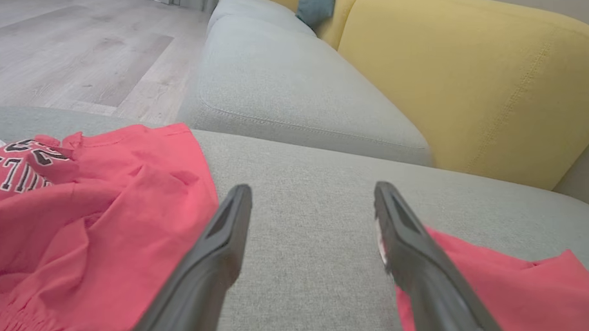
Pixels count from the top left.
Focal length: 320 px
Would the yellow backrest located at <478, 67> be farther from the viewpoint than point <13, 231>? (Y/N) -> Y
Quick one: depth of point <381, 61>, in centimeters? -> 111.5 cm
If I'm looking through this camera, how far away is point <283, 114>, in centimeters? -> 61.5 cm
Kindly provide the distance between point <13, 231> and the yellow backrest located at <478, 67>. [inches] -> 31.4 in
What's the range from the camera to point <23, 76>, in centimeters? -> 117.4 cm
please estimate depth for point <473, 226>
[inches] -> 14.1 in
